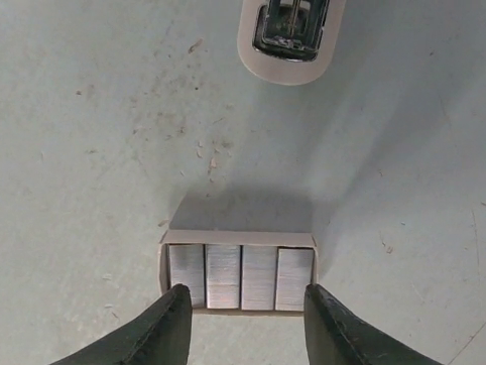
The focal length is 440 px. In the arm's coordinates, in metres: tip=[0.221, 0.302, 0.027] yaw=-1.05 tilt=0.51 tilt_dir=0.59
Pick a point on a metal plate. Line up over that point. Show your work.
Metal plate: pixel (257, 256)
Where the gripper would land: (246, 281)
Offset right in the picture ≈ 0.004 m
Offset up in the picture ≈ 0.009 m
Picture right, in the arm's axes = (cos(yaw), sin(yaw)) = (cos(-1.05), sin(-1.05)) = (0.498, -0.867)
Picture up, in the arm's axes = (-sin(yaw), cos(yaw)) = (0.867, 0.498)
Move = offset right × picture right + offset up × picture up = 0.004 × (0.498, -0.867) + 0.009 × (0.867, 0.498) = (0.010, 0.001) m
New position = tip + move = (0.221, 0.302) + (0.010, 0.001) = (0.231, 0.303) m
Length of the move = √(0.010² + 0.001²) = 0.010 m
Lined up already (within 0.02 m)? 0.010 < 0.02, so yes
